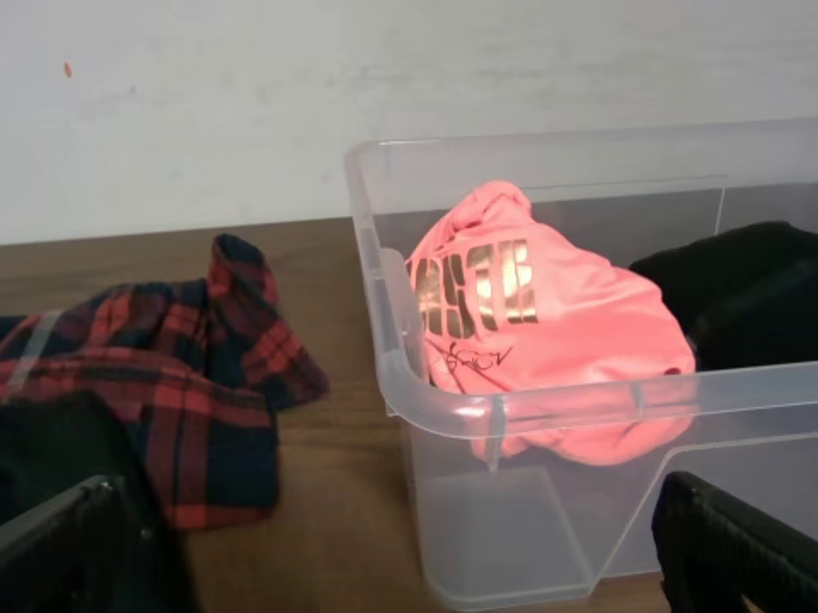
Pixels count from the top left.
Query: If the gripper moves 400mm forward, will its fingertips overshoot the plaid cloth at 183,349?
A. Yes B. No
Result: A
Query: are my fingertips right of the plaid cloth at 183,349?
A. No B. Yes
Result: B
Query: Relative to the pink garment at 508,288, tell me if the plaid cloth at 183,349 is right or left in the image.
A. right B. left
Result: B
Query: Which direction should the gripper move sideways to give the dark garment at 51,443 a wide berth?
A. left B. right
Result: B
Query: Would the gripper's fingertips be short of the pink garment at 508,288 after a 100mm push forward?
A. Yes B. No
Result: A
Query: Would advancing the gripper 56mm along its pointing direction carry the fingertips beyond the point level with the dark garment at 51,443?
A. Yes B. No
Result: B
